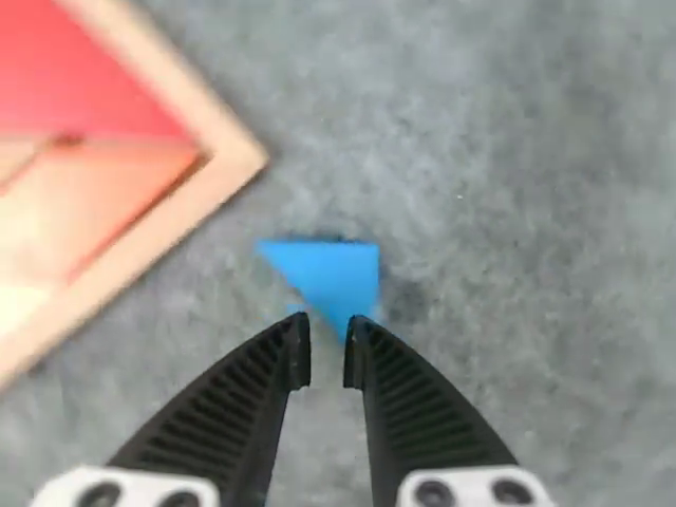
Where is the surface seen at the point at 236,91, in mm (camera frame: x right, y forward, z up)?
(-30, 127, 43)

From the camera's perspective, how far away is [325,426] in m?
0.15

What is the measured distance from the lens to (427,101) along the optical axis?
0.444 ft

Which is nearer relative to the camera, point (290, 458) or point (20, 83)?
point (20, 83)

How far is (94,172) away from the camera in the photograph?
0.384 feet

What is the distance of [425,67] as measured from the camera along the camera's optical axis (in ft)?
0.44

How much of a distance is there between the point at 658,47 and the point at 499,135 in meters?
0.06

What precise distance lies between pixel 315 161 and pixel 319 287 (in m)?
0.04

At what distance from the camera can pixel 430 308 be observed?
0.485ft

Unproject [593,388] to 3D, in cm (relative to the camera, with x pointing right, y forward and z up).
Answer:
(8.4, 16.4, -4.6)

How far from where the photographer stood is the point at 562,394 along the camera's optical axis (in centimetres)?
16.2

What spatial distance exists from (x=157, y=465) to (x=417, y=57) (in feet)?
0.38

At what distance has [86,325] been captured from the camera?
0.13m

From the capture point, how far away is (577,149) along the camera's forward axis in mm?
145

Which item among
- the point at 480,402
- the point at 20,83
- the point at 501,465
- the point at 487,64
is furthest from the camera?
the point at 480,402

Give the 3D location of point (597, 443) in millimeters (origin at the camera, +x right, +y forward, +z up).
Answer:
(88, 169, -67)

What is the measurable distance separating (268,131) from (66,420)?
0.10 metres

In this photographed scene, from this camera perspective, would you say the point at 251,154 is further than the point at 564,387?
No

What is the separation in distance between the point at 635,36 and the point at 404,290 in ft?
0.34

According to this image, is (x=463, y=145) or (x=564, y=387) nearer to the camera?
(x=463, y=145)

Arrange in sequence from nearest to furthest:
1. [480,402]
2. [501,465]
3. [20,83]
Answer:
[501,465] → [20,83] → [480,402]

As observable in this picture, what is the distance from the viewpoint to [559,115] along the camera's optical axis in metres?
0.14

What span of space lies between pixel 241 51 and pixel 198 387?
8.5 cm
